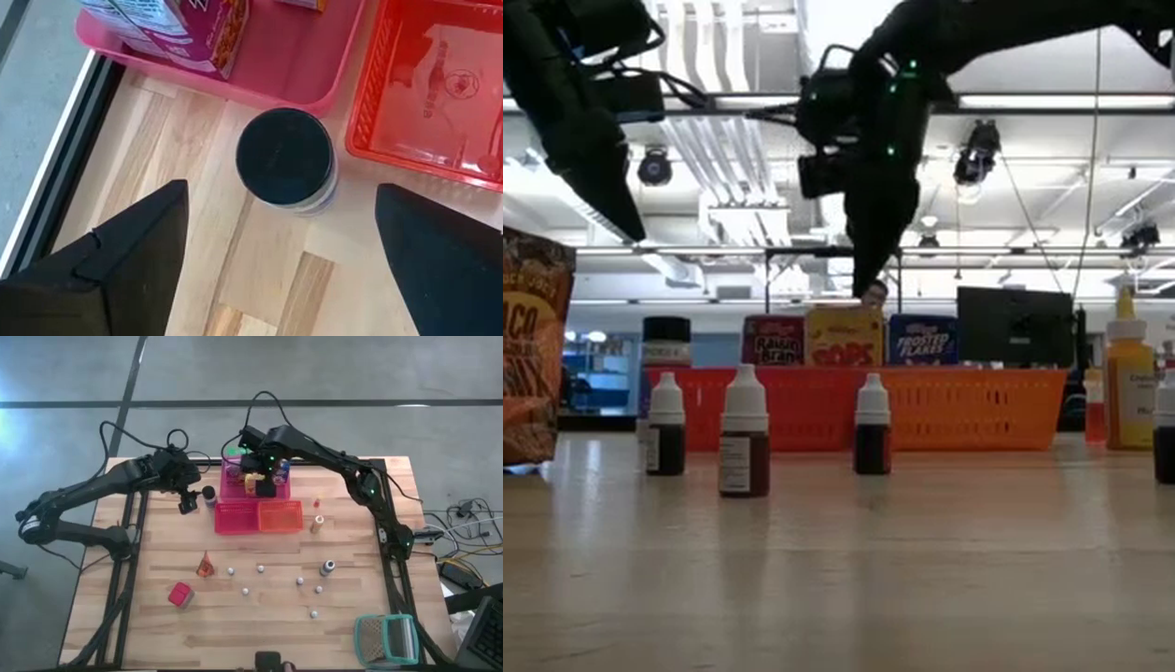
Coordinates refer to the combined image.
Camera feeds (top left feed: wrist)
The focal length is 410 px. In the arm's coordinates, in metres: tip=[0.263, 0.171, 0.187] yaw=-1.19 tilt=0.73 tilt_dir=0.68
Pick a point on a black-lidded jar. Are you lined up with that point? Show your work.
Black-lidded jar: at (283, 159)
Spot straight below the gripper: (332, 244)
Error right in the picture ≈ -0.012 m
Error up in the picture ≈ 0.030 m
Picture right, in the arm's axes = (cos(yaw), sin(yaw)) = (cos(-1.19), sin(-1.19)) = (0.372, -0.928)
Picture up, in the arm's axes = (-sin(yaw), cos(yaw)) = (0.928, 0.372)
Move = error right × picture right + error up × picture up = -0.012 × (0.372, -0.928) + 0.030 × (0.928, 0.372) = (0.023, 0.022) m
New position = tip + move = (0.263, 0.171) + (0.023, 0.022) = (0.286, 0.193) m
Length of the move = √(0.023² + 0.022²) = 0.032 m
Lined up (within 0.02 m)? 0.032 ≥ 0.02, so no
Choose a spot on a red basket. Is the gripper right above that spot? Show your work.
Red basket: at (475, 61)
Spot straight below the gripper: (332, 244)
Error right in the picture ≈ 0.106 m
Error up in the picture ≈ 0.118 m
Picture right, in the arm's axes = (cos(yaw), sin(yaw)) = (cos(-1.19), sin(-1.19)) = (0.372, -0.928)
Picture up, in the arm's axes = (-sin(yaw), cos(yaw)) = (0.928, 0.372)
Move = error right × picture right + error up × picture up = 0.106 × (0.372, -0.928) + 0.118 × (0.928, 0.372) = (0.149, -0.054) m
New position = tip + move = (0.263, 0.171) + (0.149, -0.054) = (0.412, 0.117) m
Length of the move = √(0.149² + (-0.054)²) = 0.158 m
Lined up (within 0.02 m)? 0.158 ≥ 0.02, so no
